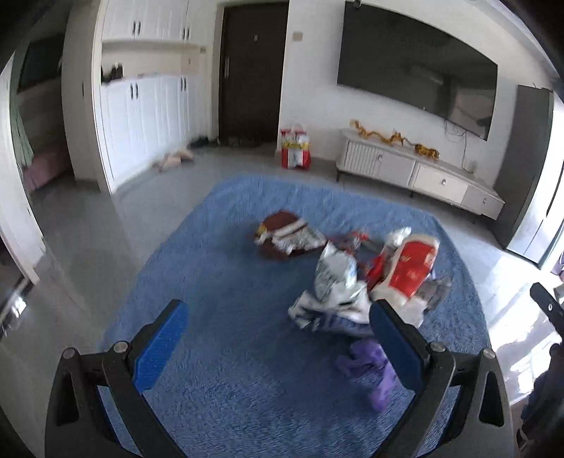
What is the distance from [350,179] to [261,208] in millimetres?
1574

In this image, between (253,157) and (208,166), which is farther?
(253,157)

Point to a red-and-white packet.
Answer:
[410, 269]

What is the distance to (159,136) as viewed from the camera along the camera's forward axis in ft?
5.91

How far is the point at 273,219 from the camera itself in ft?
1.20

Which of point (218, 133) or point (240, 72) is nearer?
point (240, 72)

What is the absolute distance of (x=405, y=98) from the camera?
130.0cm

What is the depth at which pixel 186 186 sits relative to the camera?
1.56 metres

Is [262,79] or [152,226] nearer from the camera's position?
[152,226]

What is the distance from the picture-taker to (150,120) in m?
1.59

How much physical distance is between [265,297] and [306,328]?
0.07 meters

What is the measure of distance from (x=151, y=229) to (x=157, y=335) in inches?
51.36

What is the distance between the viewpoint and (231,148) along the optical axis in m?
2.30

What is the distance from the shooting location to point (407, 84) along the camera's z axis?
3.982 ft

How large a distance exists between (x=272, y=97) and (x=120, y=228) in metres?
2.11

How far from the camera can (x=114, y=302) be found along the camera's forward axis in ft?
2.46

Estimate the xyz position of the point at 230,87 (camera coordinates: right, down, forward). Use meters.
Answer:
(-0.616, -1.884, 2.209)

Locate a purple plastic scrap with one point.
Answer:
(373, 366)

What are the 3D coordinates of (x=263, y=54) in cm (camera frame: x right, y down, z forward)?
(-17.5, -213.8, 184.9)
